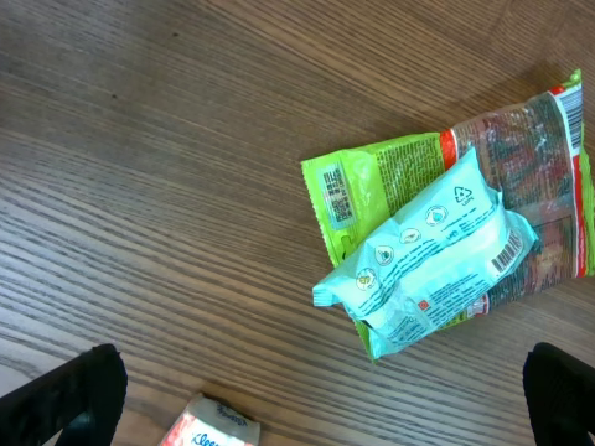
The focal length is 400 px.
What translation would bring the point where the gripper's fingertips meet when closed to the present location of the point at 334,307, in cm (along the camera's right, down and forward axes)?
(1.8, 2.2, 17.2)

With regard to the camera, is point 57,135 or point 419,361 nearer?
point 57,135

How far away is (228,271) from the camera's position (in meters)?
0.25

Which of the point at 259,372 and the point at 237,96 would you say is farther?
the point at 259,372

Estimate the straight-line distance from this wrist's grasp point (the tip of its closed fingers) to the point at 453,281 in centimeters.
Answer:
15.8

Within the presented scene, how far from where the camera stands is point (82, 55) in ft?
0.70

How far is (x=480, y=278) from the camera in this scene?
0.737 feet

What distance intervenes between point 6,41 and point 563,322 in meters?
0.39

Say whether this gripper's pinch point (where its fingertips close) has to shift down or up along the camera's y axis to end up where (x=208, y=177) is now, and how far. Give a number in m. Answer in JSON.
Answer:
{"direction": "up", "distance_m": 0.060}

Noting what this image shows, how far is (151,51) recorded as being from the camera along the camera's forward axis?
0.22m

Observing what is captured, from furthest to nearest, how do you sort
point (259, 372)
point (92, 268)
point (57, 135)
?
point (259, 372), point (92, 268), point (57, 135)

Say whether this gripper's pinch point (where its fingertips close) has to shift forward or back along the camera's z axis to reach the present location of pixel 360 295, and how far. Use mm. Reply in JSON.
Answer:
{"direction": "forward", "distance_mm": 128}

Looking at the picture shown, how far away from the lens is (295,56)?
8.78 inches

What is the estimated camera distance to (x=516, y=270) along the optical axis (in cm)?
24.8

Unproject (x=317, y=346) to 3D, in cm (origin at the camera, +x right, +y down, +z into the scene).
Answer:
(1.4, 8.4, 27.4)

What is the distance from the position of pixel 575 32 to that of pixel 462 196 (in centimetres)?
13.6

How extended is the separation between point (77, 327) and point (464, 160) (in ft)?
0.81

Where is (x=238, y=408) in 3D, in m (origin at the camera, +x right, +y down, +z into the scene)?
(-0.040, 0.128, 0.280)

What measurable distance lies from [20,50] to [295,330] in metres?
0.22

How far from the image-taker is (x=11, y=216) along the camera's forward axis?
0.23 metres

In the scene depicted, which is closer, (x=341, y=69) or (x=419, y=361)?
(x=341, y=69)

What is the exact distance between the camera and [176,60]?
0.715 feet

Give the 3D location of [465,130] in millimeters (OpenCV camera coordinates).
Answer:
(97, -53, 225)

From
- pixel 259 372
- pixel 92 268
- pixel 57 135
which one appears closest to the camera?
pixel 57 135

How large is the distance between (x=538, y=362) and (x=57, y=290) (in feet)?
0.83

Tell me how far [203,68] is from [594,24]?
238mm

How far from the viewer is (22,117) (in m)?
0.22
